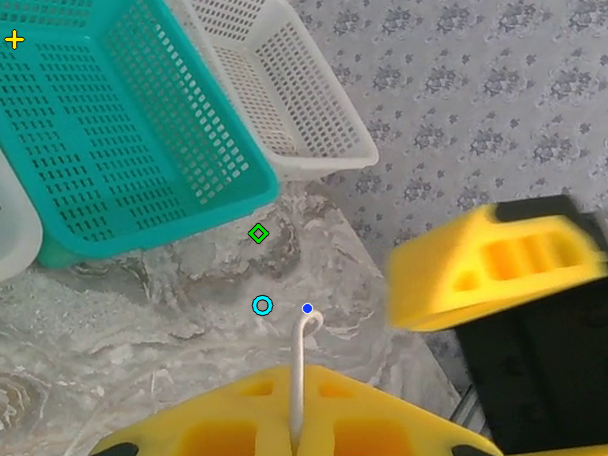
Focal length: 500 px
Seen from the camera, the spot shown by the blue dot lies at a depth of sixty-three centimetres.
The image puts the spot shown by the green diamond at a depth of sixty-four centimetres.
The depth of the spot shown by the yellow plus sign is fifty-two centimetres.
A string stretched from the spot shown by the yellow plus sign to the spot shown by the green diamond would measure thirty-six centimetres.
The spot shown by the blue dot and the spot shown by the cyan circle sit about seven centimetres from each other.
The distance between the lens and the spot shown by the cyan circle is fifty-eight centimetres.
